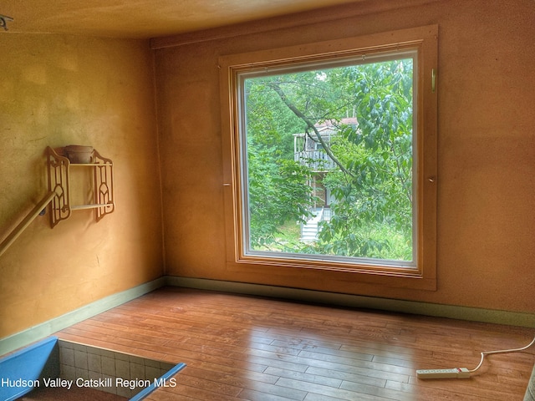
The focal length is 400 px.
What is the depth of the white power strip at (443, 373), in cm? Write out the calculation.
Edge pixels: (416, 374), (470, 373)
Real span ≈ 30.3 cm
Span in the image = √((470 − 416)² + (374 − 373)²) = 54 px
Depth = focal length × real span ÷ span in the image = 400 × 30.3 ÷ 54 = 224.4 cm
